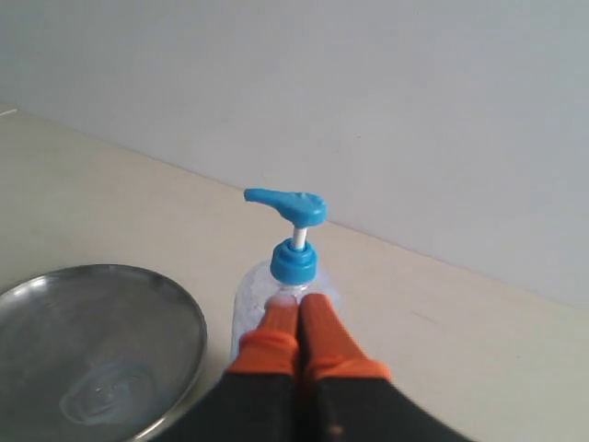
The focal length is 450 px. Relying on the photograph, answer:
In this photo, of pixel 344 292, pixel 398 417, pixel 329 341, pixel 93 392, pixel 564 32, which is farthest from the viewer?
pixel 344 292

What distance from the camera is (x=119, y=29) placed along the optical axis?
780mm

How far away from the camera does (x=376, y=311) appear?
1.993 ft

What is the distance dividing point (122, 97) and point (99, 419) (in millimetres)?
594

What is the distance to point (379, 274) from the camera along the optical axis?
675 mm

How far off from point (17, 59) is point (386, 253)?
825 millimetres

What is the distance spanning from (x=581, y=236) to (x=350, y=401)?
65.4cm

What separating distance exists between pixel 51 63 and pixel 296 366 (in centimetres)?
96.9

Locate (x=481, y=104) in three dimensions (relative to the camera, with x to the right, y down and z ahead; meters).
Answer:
(0.241, -0.126, 0.583)

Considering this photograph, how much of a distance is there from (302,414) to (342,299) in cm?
52.3

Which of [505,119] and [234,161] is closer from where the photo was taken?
[505,119]

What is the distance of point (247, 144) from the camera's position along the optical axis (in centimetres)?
77.7

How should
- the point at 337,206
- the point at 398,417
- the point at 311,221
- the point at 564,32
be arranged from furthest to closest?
the point at 337,206, the point at 564,32, the point at 311,221, the point at 398,417

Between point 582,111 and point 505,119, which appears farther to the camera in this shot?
point 505,119

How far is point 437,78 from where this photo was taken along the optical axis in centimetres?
59.2

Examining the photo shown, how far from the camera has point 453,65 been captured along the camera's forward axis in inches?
22.70

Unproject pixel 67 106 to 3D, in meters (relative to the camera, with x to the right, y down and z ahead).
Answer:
(-0.458, -0.197, 0.929)

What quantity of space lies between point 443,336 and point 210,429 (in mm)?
576

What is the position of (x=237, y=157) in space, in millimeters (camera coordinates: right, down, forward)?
(-97, -81, 798)

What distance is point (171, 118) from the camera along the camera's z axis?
822 millimetres

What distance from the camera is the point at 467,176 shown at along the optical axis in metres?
0.637

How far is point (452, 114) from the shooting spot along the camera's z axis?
0.605 m

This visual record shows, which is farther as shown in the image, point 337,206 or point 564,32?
point 337,206
